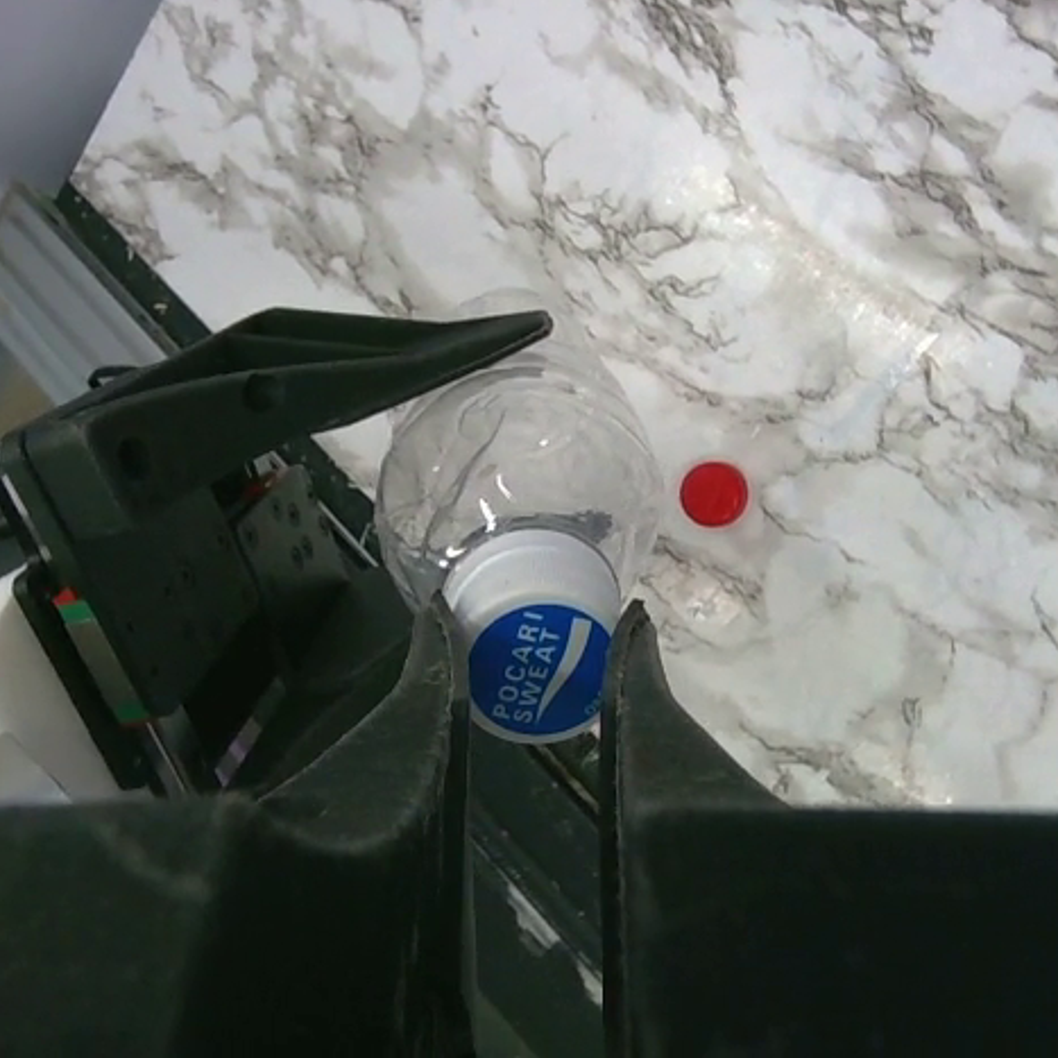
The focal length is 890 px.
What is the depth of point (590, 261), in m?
0.46
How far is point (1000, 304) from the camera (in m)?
0.39
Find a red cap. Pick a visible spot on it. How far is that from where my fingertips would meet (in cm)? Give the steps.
Where the fingertips would meet: at (554, 636), depth ≈ 14.9 cm
Red cap: at (712, 490), depth ≈ 42.8 cm
Ahead = object depth − fingertip depth = 42.8 − 14.9 = 27.9 cm
Right of the fingertips ≈ 6.5 cm
Down from the fingertips ≈ -3.3 cm
Straight-line distance = √(ahead² + right² + down²) = √(27.9² + 6.5² + (-3.3)²) = 28.8 cm
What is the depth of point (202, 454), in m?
0.17
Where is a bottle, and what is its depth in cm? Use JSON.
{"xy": [522, 485], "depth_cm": 17.4}
